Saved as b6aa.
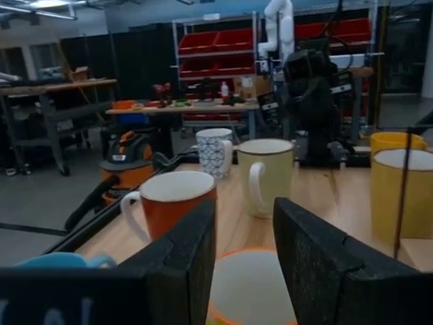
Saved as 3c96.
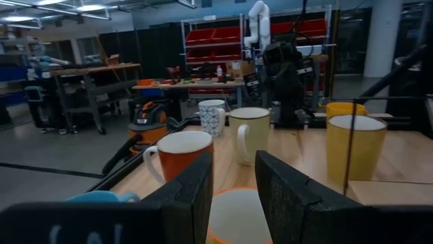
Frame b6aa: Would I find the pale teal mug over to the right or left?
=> left
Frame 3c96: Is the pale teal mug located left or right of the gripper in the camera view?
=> left
